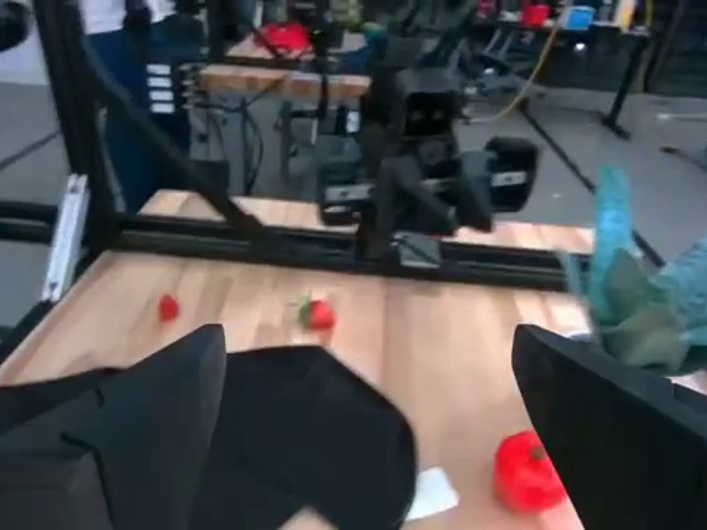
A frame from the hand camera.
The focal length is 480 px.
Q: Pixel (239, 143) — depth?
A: 163.7cm.
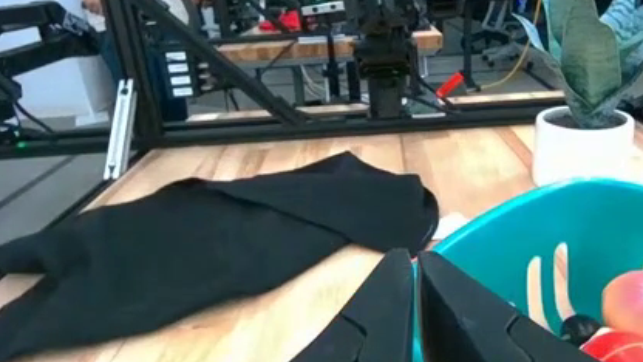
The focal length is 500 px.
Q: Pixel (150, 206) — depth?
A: 51.5cm.
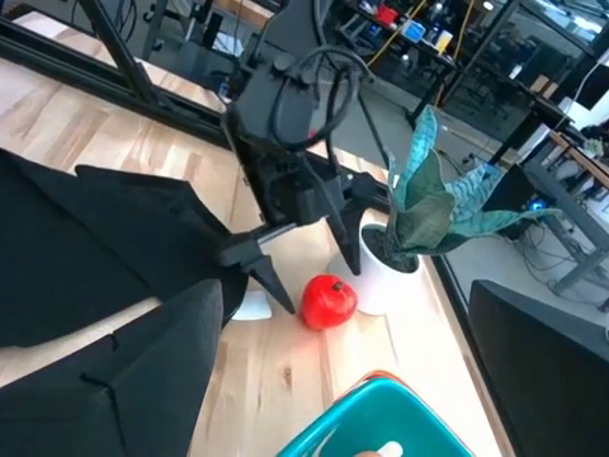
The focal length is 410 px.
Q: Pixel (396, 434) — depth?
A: 32.3cm.
